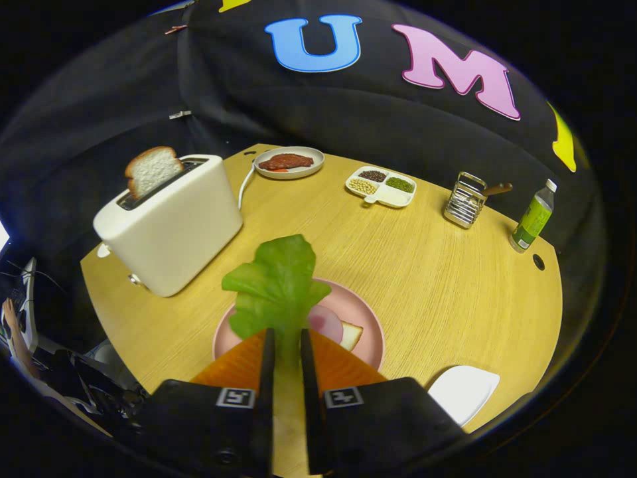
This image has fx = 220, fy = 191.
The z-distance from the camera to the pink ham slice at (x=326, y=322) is 226 millimetres.
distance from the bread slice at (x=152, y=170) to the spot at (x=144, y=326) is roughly 273 millimetres
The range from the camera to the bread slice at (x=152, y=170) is 225 millimetres.
